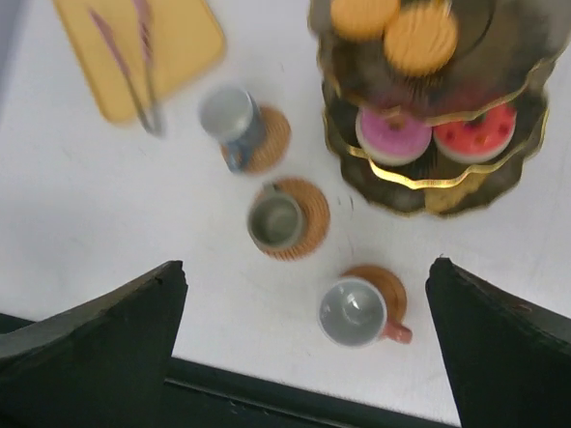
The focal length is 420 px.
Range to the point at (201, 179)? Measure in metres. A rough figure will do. 0.59 meters.
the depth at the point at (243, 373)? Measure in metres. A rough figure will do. 0.53 meters.
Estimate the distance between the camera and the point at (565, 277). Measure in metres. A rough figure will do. 0.44 meters.
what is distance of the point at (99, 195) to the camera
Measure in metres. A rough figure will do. 0.64 meters.
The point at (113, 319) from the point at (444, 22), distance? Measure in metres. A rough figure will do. 0.27 meters.
